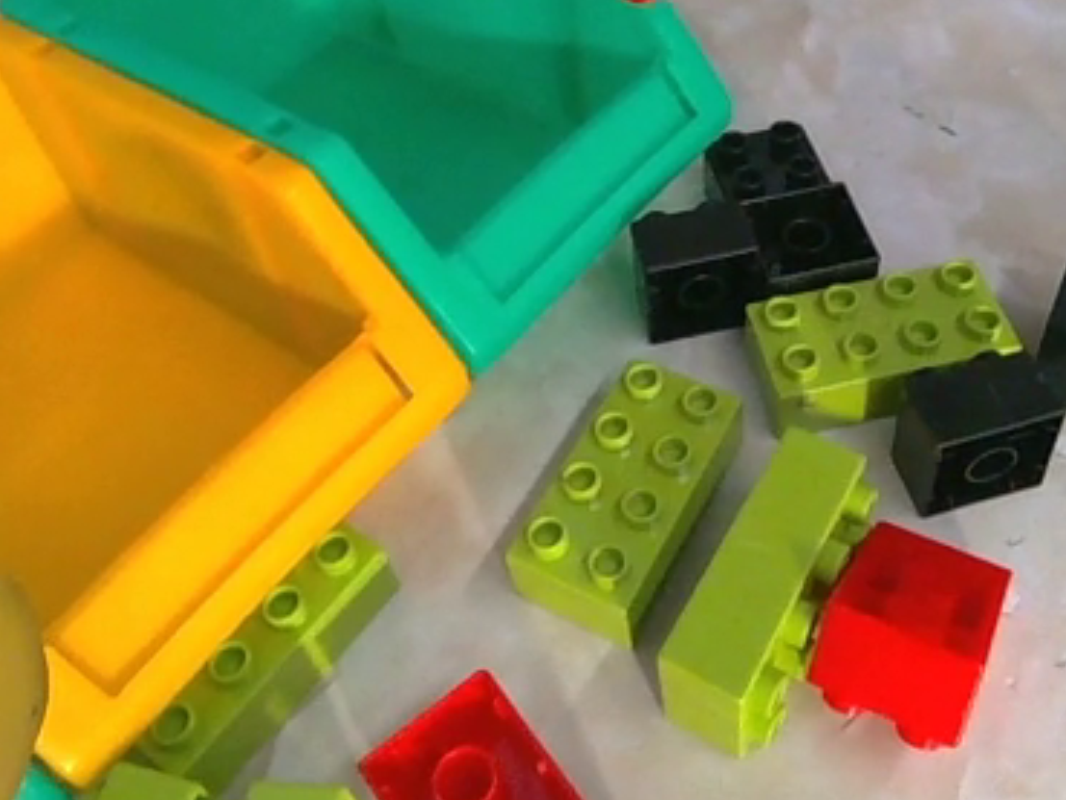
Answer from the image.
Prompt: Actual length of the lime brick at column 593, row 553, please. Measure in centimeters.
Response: 6.5 cm

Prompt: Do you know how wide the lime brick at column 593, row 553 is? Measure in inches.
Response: 1.3 in

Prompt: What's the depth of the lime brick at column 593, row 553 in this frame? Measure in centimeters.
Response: 25.4 cm

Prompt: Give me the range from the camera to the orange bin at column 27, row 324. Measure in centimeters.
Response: 34.6 cm

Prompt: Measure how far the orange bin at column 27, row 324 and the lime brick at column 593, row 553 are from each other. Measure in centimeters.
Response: 20.1 cm

